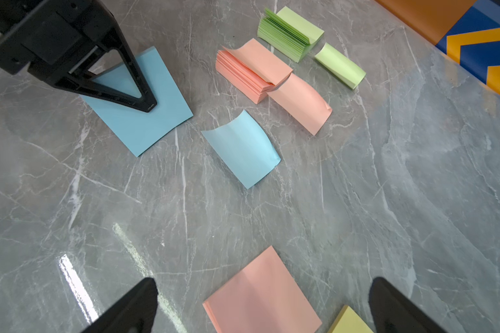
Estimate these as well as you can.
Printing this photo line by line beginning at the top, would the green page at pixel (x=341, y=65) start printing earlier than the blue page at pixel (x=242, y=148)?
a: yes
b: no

a

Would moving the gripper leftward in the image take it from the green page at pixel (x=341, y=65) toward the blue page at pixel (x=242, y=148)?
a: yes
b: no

a

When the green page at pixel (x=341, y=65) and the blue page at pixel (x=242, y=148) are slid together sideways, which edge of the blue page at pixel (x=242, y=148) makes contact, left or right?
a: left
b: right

b

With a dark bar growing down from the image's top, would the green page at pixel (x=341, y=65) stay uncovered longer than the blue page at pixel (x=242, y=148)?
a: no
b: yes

a

